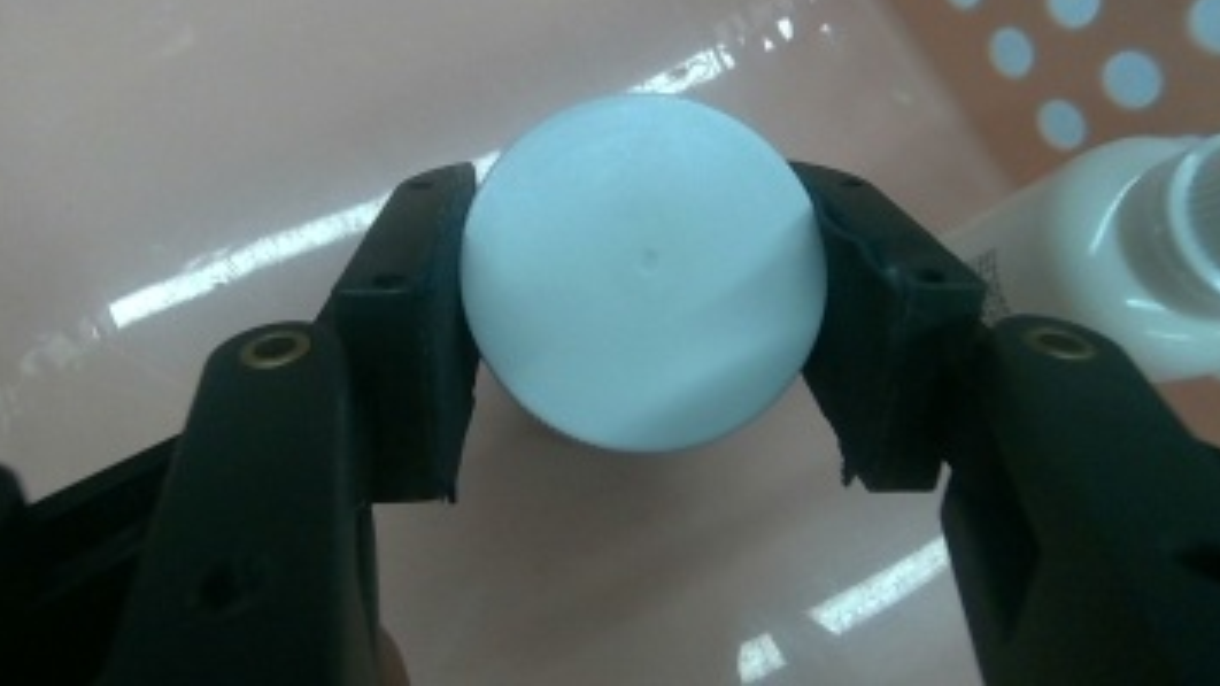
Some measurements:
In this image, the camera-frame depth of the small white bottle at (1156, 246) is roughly 81 mm.
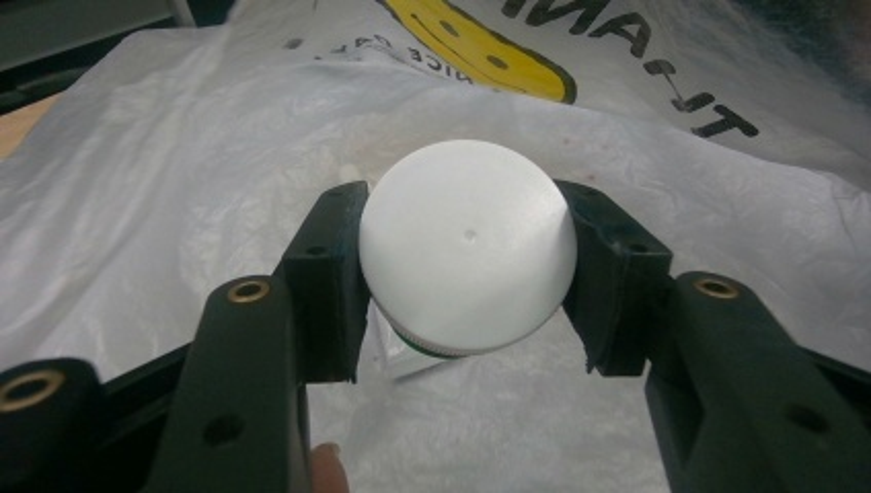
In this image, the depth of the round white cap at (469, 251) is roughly 72 mm.
